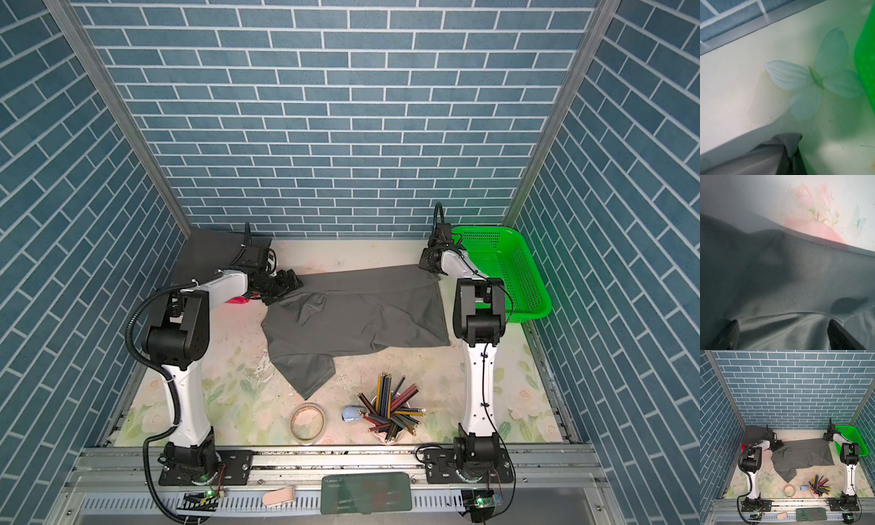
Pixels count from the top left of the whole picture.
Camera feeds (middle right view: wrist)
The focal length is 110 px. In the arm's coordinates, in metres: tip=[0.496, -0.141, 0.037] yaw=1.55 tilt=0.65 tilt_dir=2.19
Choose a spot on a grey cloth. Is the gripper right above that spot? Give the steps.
Grey cloth: pixel (782, 274)
Going straight down, the gripper lands at: (771, 313)
Offset right in the picture ≈ 0.013 m
Offset up in the picture ≈ 0.037 m
Picture right, in the arm's axes = (cos(yaw), sin(yaw)) = (cos(1.55), sin(1.55)) = (0.021, 1.000)
Picture up, in the arm's axes = (-sin(yaw), cos(yaw)) = (-1.000, 0.021)
Move = offset right · picture right + offset up · picture up = 0.013 · (0.021, 1.000) + 0.037 · (-1.000, 0.021) = (-0.037, 0.014) m
Goal = tip + move = (0.496, -0.141) + (-0.037, 0.014) = (0.459, -0.127) m
Length of the move = √((-0.037)² + 0.014²) = 0.040 m
Lined up (within 0.02 m)? 0.040 ≥ 0.02, so no
